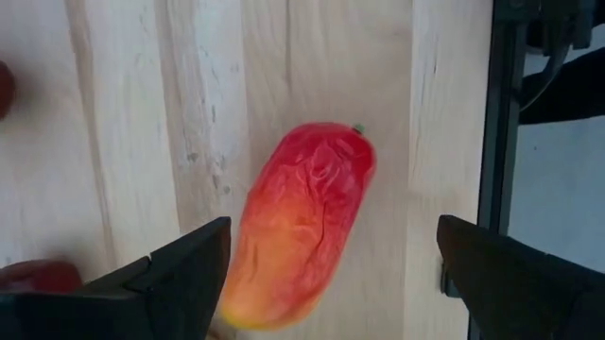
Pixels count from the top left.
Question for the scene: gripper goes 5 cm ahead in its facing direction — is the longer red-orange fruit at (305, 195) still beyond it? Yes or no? No
